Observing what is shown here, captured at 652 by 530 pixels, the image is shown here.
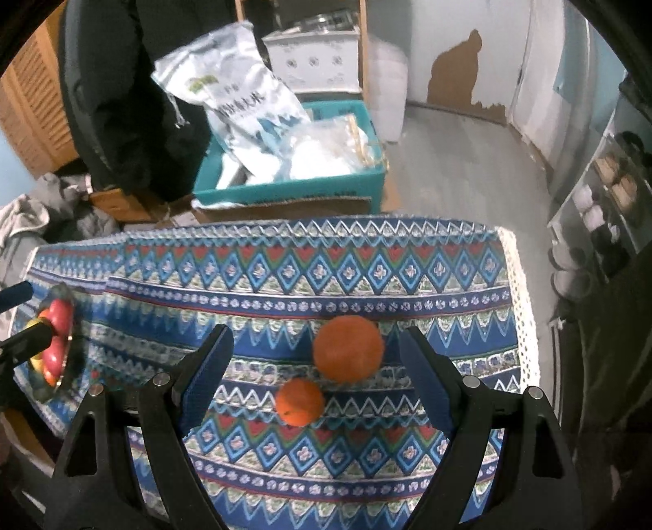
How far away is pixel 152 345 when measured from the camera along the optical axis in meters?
0.268

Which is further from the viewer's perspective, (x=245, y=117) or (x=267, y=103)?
(x=267, y=103)

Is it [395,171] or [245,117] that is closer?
[245,117]

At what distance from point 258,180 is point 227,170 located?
94mm

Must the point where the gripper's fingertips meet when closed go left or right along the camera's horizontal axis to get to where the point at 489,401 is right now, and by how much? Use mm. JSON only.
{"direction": "right", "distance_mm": 55}

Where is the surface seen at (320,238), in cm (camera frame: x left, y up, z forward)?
(-0.6, 3.1, 30.5)

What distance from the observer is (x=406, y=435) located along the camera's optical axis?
0.200 m

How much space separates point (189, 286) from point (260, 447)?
0.720ft

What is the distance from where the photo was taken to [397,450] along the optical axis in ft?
0.634

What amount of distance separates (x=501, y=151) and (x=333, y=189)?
3.888 ft

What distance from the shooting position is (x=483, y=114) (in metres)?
1.096

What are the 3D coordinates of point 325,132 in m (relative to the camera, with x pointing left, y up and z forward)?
(-0.017, 0.227, 0.395)

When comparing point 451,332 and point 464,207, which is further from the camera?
point 464,207

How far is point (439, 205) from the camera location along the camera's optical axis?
0.808 meters

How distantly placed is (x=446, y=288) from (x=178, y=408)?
0.287m

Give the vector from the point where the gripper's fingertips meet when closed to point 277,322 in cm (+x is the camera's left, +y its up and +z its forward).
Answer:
(4.5, -3.1, 15.2)

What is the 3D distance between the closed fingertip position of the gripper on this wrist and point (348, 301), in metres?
0.158

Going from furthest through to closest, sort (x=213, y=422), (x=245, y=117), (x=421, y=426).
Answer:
(x=245, y=117)
(x=213, y=422)
(x=421, y=426)

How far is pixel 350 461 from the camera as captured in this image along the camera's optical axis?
0.195m

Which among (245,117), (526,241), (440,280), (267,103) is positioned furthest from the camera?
(526,241)

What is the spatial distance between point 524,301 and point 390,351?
182mm

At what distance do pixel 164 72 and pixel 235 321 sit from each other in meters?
0.454

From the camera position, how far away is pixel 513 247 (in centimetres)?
26.0

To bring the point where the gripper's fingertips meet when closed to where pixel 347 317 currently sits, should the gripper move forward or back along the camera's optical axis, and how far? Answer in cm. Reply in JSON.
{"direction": "forward", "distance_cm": 10.2}

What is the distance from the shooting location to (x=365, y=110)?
1.565 ft

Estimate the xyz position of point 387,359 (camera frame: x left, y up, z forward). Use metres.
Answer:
(-0.077, -0.102, 0.249)

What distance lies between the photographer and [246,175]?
1.598ft
